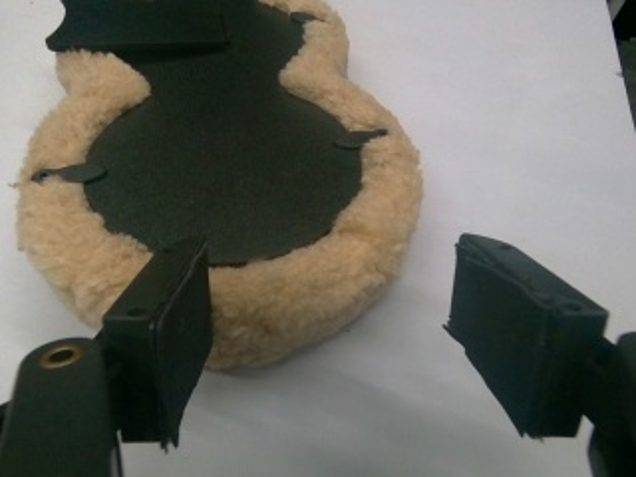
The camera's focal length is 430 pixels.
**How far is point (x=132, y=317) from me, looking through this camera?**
2.6 inches

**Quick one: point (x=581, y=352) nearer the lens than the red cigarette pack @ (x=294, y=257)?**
This image doesn't seem to have a red cigarette pack in it.

